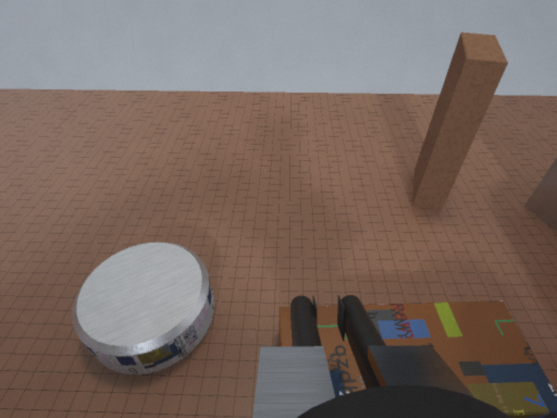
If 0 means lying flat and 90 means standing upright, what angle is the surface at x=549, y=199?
90°.
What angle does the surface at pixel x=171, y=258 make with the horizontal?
0°.
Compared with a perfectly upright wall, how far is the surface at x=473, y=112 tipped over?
0°.
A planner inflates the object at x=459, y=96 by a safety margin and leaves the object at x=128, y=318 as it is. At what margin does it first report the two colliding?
20.3 centimetres.
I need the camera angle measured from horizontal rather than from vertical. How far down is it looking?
43°.
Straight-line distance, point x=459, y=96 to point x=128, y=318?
27.1 centimetres.
